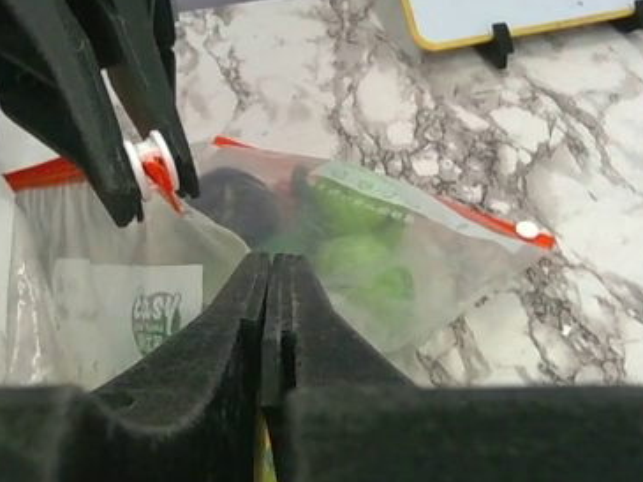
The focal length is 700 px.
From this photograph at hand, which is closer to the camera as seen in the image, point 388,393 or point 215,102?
point 388,393

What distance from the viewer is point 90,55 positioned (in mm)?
162

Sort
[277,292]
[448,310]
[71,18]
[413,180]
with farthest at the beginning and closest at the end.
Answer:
1. [413,180]
2. [448,310]
3. [71,18]
4. [277,292]

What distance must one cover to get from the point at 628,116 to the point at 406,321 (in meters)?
0.32

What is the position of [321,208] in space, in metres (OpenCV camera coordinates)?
(0.000, -0.021, 0.430)

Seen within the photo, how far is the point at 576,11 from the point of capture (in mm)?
639

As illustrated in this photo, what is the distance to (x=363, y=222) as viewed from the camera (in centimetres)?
41.9

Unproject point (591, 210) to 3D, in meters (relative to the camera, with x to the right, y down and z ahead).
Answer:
(0.202, -0.024, 0.523)

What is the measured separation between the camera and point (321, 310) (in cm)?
10.8

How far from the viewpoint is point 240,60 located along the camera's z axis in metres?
0.66

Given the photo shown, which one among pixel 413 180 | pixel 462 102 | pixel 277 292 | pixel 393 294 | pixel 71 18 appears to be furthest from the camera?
pixel 462 102

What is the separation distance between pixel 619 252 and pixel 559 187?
0.232ft

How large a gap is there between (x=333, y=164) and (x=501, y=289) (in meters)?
0.14

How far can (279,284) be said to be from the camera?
12.1 cm

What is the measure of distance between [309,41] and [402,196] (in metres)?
0.29

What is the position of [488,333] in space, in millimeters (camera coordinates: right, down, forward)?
(108, 59, 458)

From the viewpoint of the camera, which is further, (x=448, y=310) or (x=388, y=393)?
(x=448, y=310)

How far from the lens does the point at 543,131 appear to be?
22.89 inches

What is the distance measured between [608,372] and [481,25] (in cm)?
33.6

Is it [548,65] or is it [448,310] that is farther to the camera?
[548,65]

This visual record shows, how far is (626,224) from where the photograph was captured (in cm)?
51.3

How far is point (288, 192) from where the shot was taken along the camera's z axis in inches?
17.28

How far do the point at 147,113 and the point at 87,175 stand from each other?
2.4 cm
